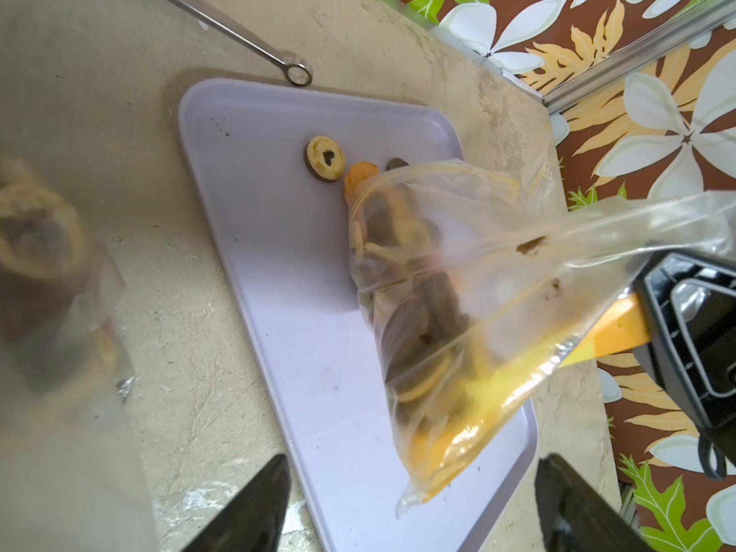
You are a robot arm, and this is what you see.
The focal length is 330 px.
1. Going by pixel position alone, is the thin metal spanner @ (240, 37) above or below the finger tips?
above
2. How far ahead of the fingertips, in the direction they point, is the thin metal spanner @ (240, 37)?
roughly 200 mm
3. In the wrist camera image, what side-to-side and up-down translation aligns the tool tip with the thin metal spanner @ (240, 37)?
left 116 mm / up 129 mm
